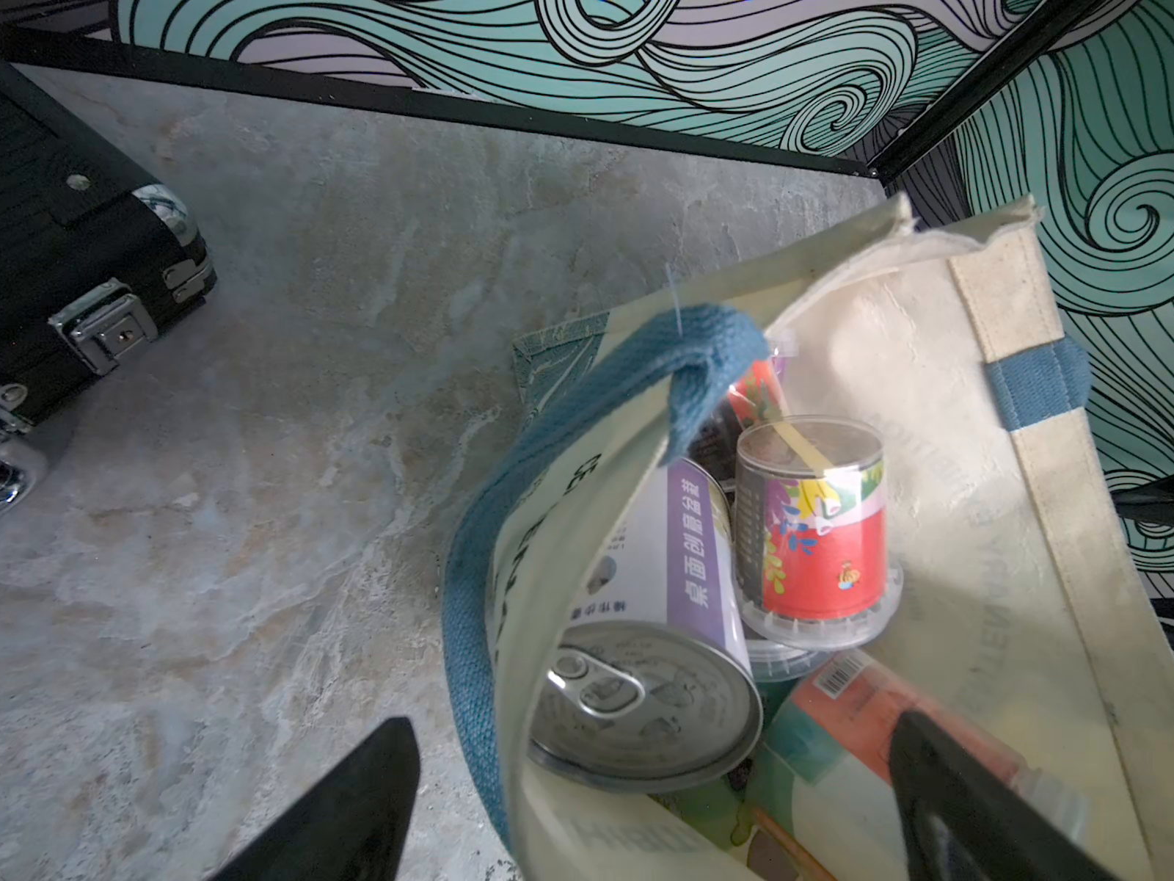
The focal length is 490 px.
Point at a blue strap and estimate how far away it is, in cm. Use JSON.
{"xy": [1041, 380], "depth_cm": 26.8}
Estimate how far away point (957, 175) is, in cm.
62.5
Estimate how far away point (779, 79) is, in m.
0.487
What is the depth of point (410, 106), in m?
0.345
